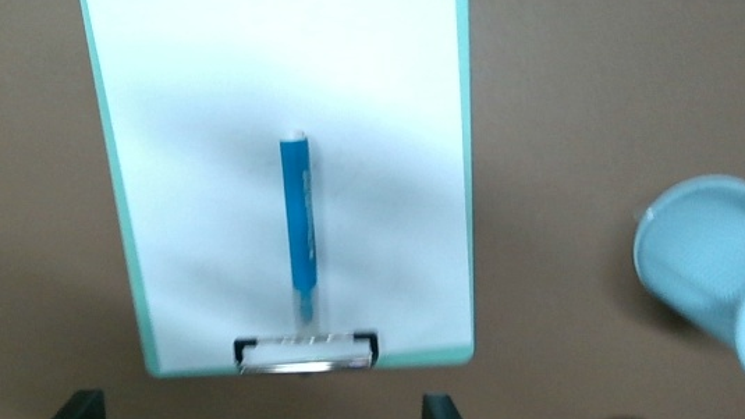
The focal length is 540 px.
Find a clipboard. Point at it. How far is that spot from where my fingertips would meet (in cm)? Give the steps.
Where the fingertips would meet: pixel (268, 407), depth: about 16.4 cm
Clipboard: pixel (259, 7), depth: about 30.9 cm
Forward = object depth - fingertip depth = 30.9 - 16.4 = 14.5 cm
Right of the fingertips: about -1.5 cm
Down from the fingertips: about -17.7 cm
Straight-line distance = sqrt(forward^2 + right^2 + down^2) = sqrt(14.5^2 + (-1.5)^2 + (-17.7)^2) = 22.9 cm
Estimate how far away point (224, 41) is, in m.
0.315
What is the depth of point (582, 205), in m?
0.326
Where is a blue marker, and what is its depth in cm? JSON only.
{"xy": [293, 146], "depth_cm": 32.2}
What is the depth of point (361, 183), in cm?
33.1
